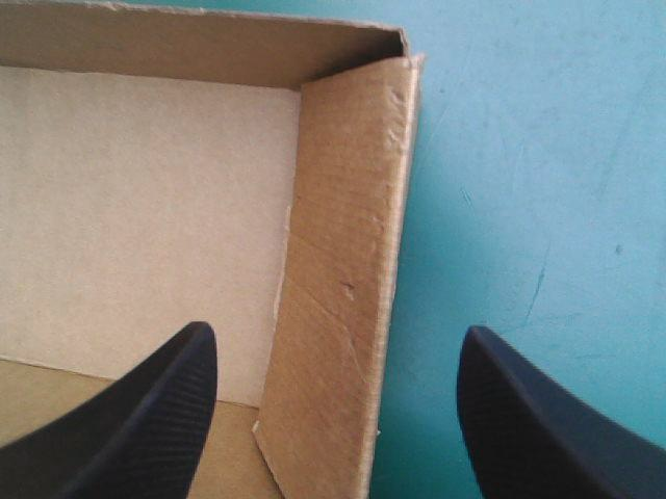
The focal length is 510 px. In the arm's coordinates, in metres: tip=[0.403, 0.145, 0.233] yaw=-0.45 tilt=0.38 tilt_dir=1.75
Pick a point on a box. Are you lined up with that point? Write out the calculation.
Box: pixel (204, 163)
Going straight down, the gripper lands at: (399, 272)
Error right in the picture ~ -0.109 m
Error up in the picture ~ 0.055 m
Picture right, in the arm's axes = (cos(yaw), sin(yaw)) = (cos(-0.45), sin(-0.45)) = (0.900, -0.435)
Picture up, in the arm's axes = (-sin(yaw), cos(yaw)) = (0.435, 0.900)
Move = error right * picture right + error up * picture up = -0.109 * (0.900, -0.435) + 0.055 * (0.435, 0.900) = (-0.074, 0.097) m
Target = tip + move = (0.403, 0.145) + (-0.074, 0.097) = (0.329, 0.242) m
Length of the move = sqrt((-0.074)**2 + 0.097**2) = 0.122 m
Lined up (within 0.02 m)? 0.122 >= 0.02, so no
